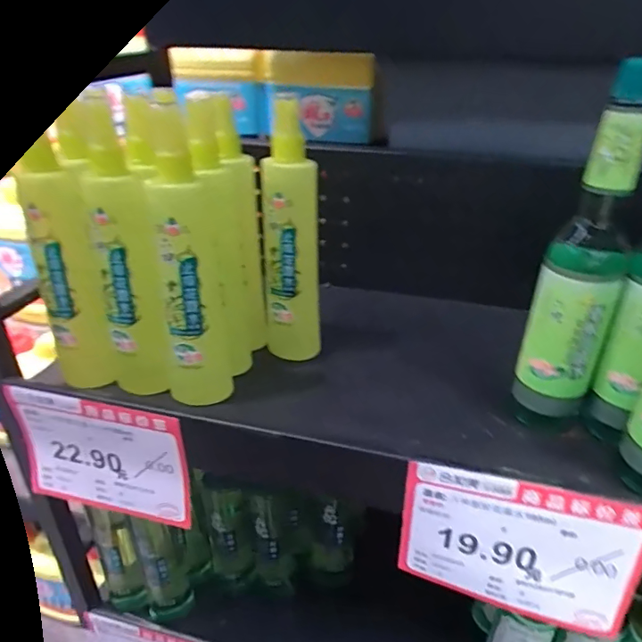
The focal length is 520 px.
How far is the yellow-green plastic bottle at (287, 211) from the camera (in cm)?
41.4
